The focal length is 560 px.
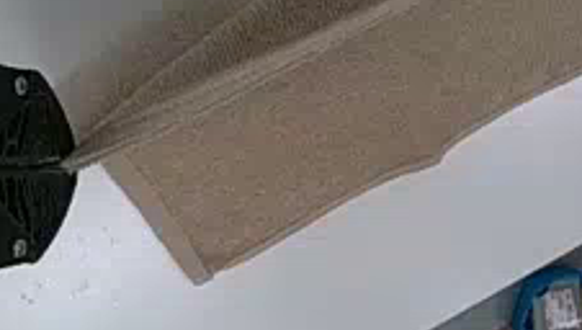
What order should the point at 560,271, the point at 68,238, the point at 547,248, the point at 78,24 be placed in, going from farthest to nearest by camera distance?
the point at 560,271 > the point at 547,248 > the point at 68,238 > the point at 78,24

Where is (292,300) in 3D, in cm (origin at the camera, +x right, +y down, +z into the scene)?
(0.0, 11.1, 46.1)

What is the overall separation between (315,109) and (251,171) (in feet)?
0.194

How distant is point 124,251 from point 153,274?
3.1 centimetres

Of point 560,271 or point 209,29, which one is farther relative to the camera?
point 560,271

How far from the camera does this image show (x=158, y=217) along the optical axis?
36.8 centimetres

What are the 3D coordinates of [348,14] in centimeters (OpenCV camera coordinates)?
(3.4, -8.9, 33.2)

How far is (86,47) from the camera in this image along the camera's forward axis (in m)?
0.294

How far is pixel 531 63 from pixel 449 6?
93 millimetres

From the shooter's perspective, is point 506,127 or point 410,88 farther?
point 506,127

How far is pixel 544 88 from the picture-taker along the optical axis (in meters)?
0.429

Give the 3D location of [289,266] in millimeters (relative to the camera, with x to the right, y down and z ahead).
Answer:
(-2, 80, 439)

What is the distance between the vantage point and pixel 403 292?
1.666 ft

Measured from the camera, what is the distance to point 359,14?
32.5cm

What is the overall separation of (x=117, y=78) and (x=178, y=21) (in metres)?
0.047

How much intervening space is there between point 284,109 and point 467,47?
0.437ft

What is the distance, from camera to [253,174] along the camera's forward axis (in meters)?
0.376

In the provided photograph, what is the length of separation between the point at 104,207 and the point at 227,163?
8.4 cm

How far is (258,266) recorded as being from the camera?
0.427 metres

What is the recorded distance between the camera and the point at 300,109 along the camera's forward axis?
1.187 ft

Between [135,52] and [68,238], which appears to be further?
[68,238]

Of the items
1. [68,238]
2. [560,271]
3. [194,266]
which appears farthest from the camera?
[560,271]

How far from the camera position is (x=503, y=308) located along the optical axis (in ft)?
7.034
